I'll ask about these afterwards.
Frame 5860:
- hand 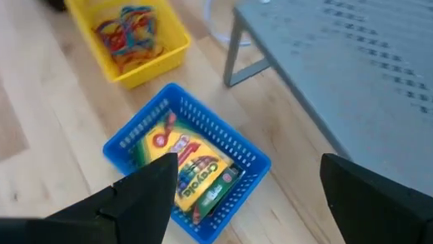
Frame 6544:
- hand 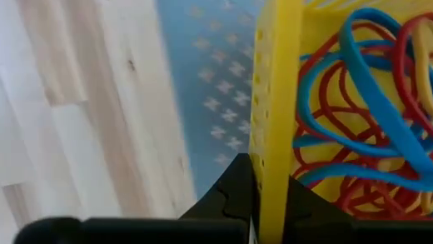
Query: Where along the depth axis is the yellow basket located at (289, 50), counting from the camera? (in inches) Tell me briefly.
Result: Roughly 2.4 inches.
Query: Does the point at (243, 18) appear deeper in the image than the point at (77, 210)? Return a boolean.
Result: False
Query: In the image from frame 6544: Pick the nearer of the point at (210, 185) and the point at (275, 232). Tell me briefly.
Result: The point at (275, 232) is nearer.
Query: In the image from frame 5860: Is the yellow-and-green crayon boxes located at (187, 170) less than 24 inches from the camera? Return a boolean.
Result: True
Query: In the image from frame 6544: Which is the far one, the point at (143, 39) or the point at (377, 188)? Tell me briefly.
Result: The point at (143, 39), it's more distant.
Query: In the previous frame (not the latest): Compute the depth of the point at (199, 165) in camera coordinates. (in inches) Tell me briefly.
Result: Somewhere near 12.4 inches.
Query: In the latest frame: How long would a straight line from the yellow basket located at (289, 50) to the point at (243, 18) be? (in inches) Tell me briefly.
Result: Estimated: 3.5 inches.
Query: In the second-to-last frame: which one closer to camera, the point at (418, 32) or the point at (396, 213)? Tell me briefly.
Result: The point at (396, 213) sits closer.
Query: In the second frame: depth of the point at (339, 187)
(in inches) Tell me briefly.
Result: 5.9 inches or so.
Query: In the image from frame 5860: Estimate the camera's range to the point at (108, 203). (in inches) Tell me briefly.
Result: Approximately 2.6 inches.
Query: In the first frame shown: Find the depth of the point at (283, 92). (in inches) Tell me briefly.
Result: I'd say 15.5 inches.
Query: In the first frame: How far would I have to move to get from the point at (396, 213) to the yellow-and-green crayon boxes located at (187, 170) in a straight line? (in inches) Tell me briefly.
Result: Roughly 10.3 inches in a straight line.
